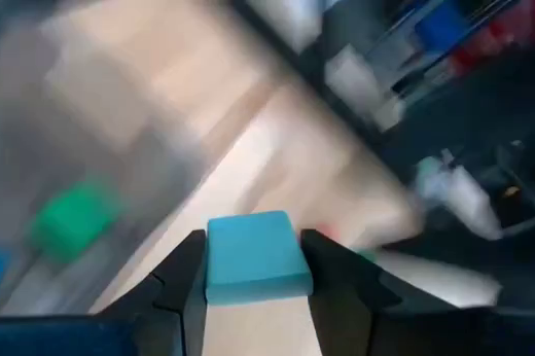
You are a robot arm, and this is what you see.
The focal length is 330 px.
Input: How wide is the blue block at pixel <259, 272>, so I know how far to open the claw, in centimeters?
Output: 2.6 centimetres
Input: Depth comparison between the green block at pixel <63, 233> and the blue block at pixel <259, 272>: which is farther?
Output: the green block
